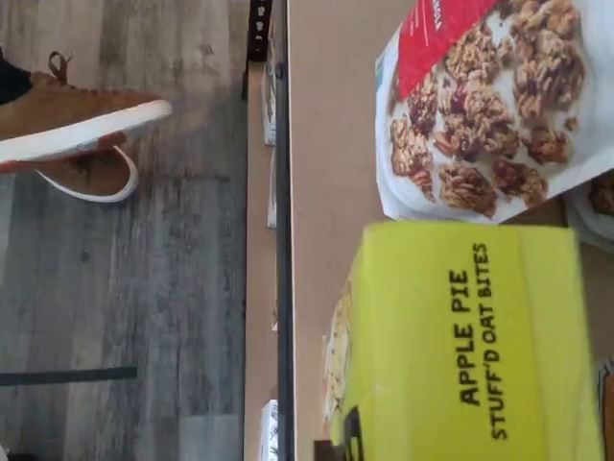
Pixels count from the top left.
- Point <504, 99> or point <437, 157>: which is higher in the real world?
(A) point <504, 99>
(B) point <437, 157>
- (A) point <504, 99>
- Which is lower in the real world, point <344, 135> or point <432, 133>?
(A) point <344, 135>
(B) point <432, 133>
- (A) point <344, 135>
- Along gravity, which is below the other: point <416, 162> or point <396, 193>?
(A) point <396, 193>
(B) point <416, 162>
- (A) point <396, 193>
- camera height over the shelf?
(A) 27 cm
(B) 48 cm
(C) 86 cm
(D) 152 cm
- (A) 27 cm
